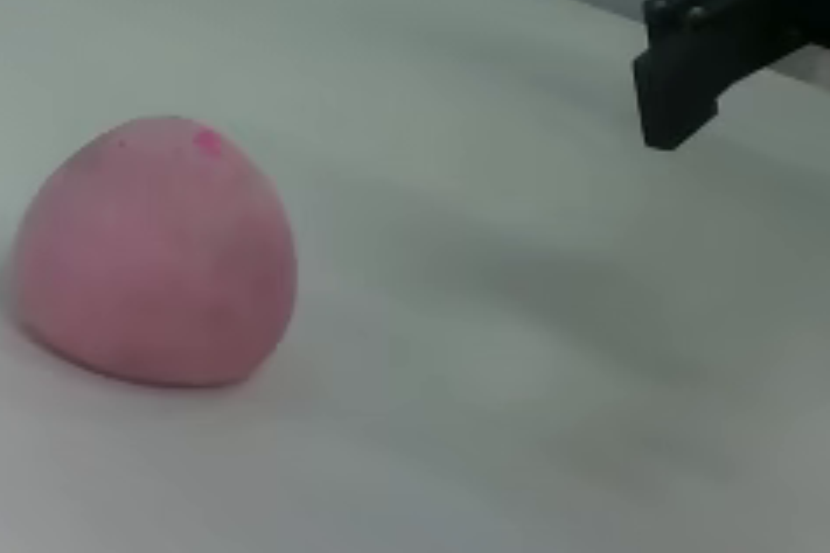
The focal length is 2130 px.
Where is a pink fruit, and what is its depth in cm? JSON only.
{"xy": [155, 271], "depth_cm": 46.2}
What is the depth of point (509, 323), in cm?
55.6
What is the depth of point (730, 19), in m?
0.43
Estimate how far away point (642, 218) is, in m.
0.65
